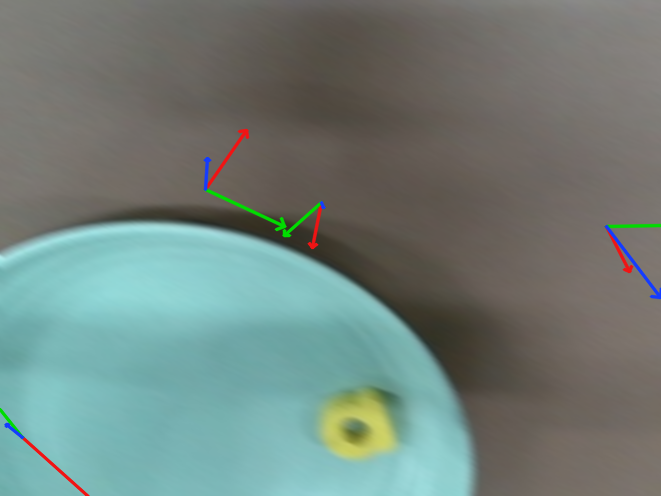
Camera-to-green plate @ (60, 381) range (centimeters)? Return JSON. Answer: {"estimate_cm": 23.4}
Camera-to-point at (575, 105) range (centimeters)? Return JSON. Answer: {"estimate_cm": 19.3}
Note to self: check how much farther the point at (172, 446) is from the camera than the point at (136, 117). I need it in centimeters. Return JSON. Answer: {"estimate_cm": 4.5}
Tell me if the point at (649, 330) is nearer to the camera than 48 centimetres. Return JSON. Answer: {"estimate": true}
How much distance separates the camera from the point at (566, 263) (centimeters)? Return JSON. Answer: {"estimate_cm": 21.3}
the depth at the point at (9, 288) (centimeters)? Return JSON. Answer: {"estimate_cm": 20.8}
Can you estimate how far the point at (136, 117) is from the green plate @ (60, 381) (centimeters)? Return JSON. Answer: {"estimate_cm": 10.1}
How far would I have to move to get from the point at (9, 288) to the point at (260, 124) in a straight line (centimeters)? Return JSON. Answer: {"estimate_cm": 9.5}
